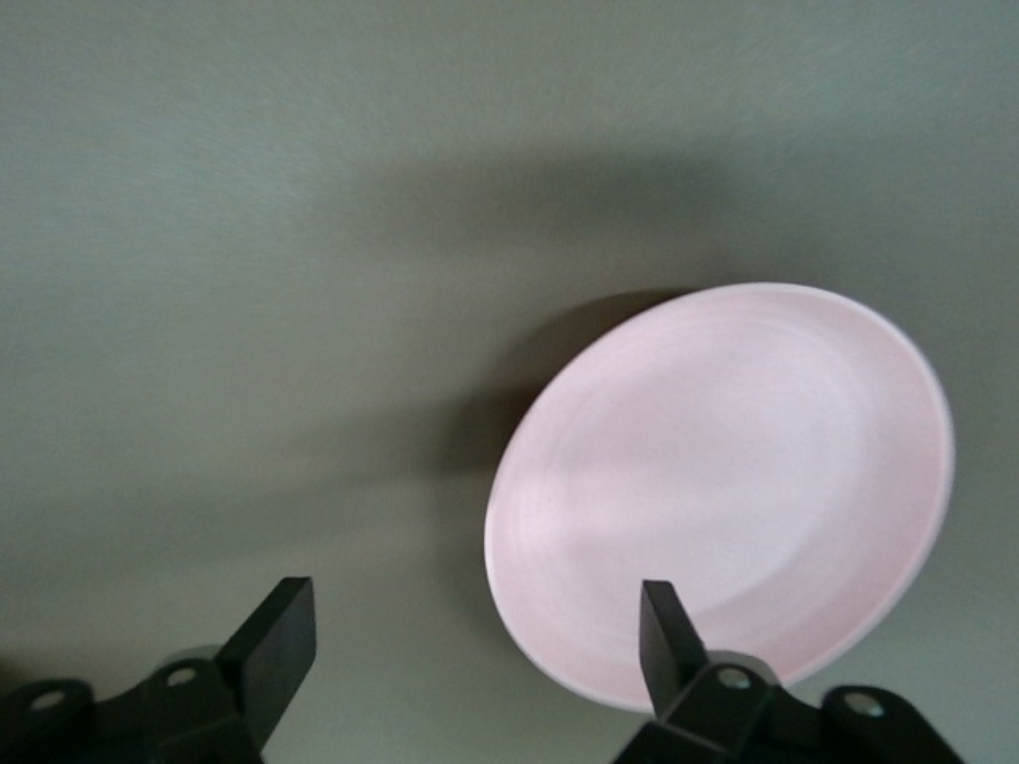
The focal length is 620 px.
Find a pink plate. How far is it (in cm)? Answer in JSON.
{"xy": [733, 476], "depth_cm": 27.6}
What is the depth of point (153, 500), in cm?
24.8
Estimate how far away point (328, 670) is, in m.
0.284
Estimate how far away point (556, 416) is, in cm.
24.7
